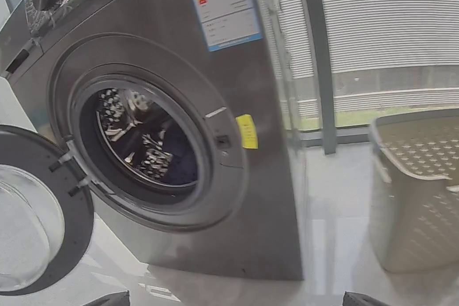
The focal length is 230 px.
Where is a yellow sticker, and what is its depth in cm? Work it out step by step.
Pixel: (246, 122)
Opposite edges: (244, 115), (251, 149)
Apparent size = sqrt((251 - 244)**2 + (149 - 115)**2) = 35 px
True size ~ 5.3 cm
Distance = focal length * true size / apparent size = 230 * 5.3 / 35 = 34.8 cm
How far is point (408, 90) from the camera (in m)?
0.857
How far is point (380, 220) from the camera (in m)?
0.503
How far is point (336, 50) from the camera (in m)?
0.836
